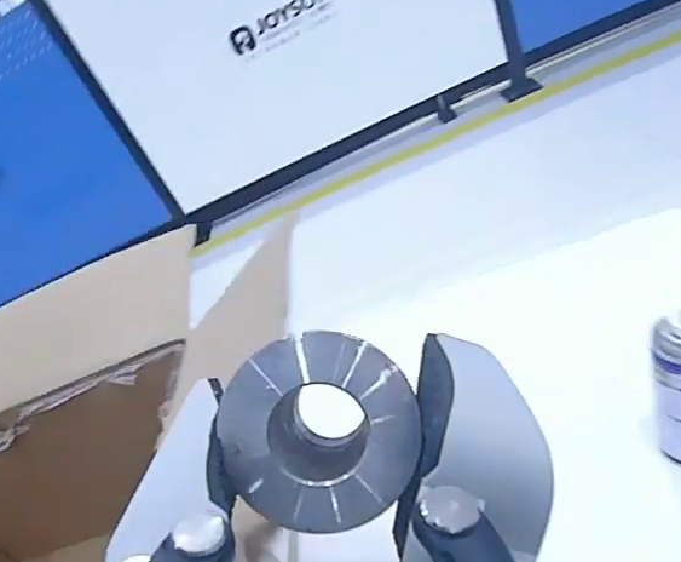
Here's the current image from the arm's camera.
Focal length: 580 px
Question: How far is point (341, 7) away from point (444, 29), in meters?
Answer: My estimate is 0.40 m.

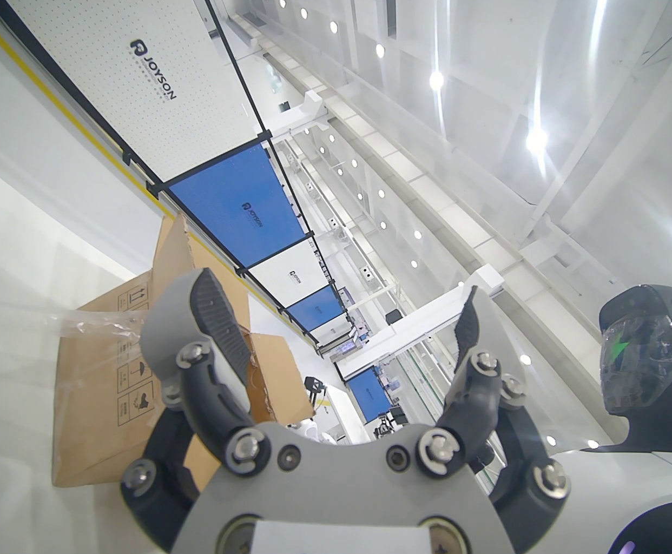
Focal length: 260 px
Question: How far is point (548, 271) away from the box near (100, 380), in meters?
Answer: My estimate is 7.84 m.

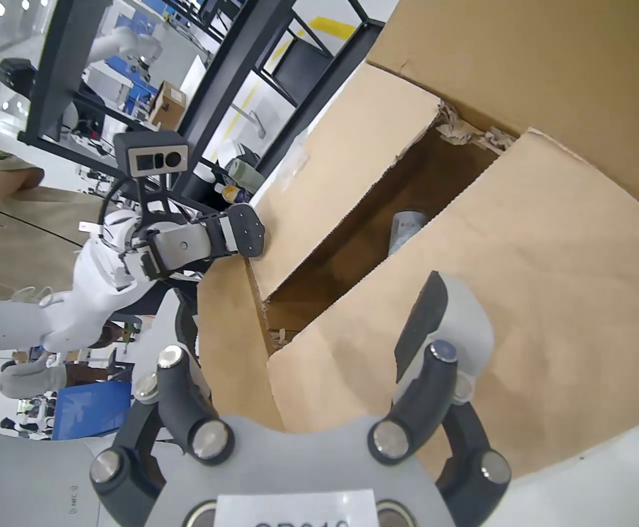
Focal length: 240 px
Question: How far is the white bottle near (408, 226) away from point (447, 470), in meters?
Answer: My estimate is 0.25 m.

